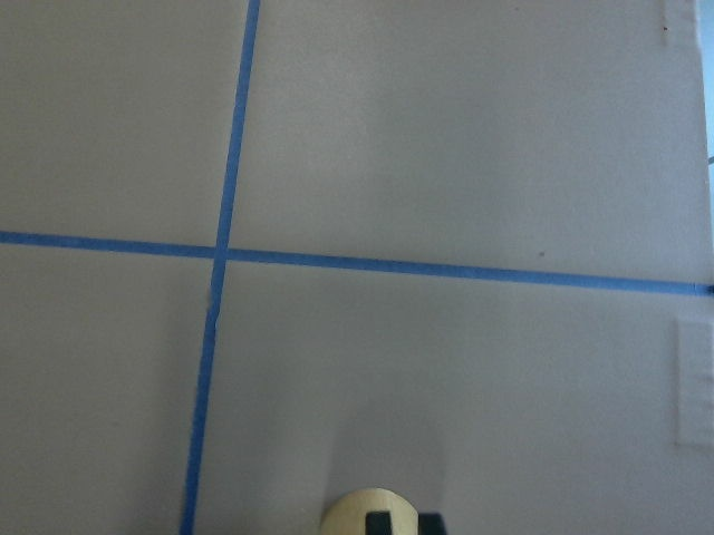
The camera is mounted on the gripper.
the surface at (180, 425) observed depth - 39.5cm
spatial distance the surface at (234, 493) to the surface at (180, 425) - 6.6cm
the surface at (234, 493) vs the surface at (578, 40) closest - the surface at (234, 493)
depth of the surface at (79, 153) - 43.1cm
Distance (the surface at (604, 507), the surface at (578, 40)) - 39.2cm
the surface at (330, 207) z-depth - 42.8cm
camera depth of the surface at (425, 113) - 44.5cm
